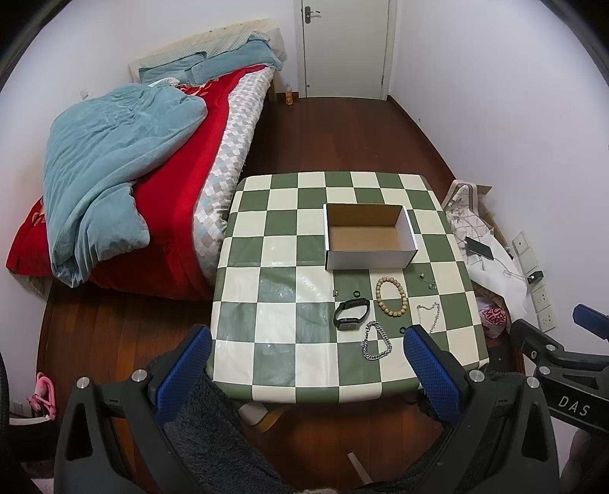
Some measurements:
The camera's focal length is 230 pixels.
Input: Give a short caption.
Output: Jewelry and box on a bedroom table
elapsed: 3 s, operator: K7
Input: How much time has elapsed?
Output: 3 s
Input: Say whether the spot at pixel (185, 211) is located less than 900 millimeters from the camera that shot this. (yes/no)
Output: Yes
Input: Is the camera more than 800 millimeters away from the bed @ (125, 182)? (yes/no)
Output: No
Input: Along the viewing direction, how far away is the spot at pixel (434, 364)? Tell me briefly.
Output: 76 millimeters from the camera.
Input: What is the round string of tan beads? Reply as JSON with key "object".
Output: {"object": "beaded bracelet"}
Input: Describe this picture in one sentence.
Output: A robot gripper's view of a bedroom shows a table with a checkered cover holding an open box and some jewelry, with a bed and a closed door behind it.
